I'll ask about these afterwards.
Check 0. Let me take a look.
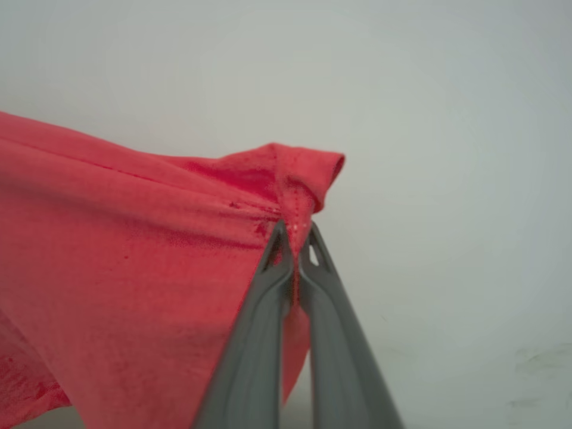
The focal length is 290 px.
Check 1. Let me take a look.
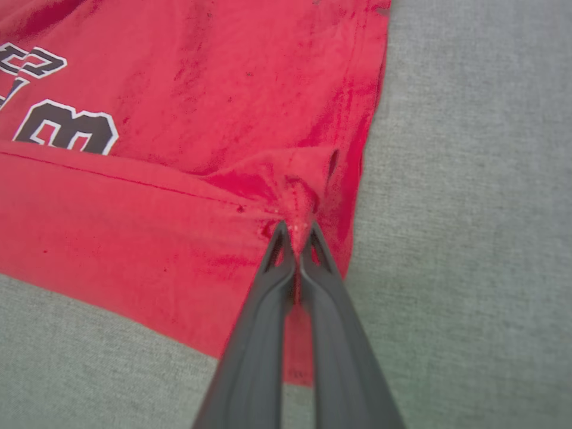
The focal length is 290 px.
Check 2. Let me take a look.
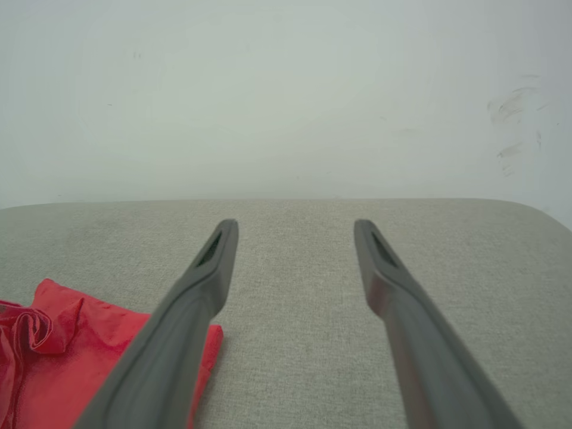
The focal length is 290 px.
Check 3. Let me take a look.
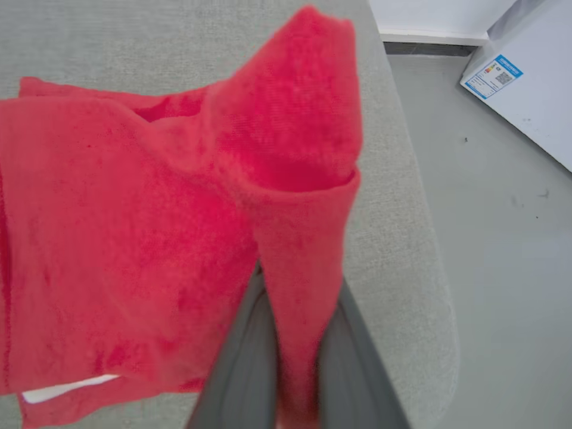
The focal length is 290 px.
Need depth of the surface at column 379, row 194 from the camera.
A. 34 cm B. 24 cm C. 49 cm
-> B
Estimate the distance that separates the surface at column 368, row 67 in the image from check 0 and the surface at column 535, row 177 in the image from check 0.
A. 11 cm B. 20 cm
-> B
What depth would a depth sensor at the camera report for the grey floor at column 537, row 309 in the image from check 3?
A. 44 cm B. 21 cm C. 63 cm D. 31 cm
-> C
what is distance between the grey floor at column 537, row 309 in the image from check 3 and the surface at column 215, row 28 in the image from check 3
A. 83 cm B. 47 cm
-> A
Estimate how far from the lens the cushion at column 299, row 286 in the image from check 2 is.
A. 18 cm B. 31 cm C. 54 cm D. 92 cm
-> B
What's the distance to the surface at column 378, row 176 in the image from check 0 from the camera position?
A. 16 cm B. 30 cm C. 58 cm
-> B
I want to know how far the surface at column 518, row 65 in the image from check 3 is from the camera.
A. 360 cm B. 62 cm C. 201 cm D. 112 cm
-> B
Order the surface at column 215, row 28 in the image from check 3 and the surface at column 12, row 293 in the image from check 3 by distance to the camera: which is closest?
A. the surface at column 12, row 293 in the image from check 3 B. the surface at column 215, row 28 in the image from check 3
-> A
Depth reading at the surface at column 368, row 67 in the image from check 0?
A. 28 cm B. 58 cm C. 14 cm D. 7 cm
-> A
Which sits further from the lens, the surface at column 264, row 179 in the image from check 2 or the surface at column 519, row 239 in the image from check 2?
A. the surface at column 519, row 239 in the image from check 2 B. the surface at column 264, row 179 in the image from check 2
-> B
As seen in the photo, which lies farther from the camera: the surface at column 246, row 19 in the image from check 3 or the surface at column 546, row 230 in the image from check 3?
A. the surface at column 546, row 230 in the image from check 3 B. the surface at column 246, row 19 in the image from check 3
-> A
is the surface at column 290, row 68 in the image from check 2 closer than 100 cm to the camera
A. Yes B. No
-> A
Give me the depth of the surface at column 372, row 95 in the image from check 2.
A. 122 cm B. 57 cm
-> B
